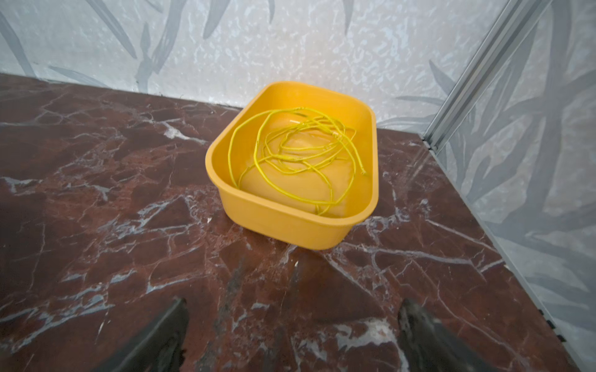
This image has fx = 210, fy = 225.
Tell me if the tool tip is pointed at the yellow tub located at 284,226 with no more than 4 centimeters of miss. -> Yes
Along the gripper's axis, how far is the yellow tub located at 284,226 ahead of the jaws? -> Still 9.3 centimeters.
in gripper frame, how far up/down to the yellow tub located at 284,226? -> It's 2.7 centimeters down in the gripper's frame.
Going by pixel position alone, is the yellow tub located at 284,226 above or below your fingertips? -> In the photo, the yellow tub located at 284,226 is above the fingertips.
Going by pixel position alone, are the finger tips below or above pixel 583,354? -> The finger tips appear above pixel 583,354 in the photo.
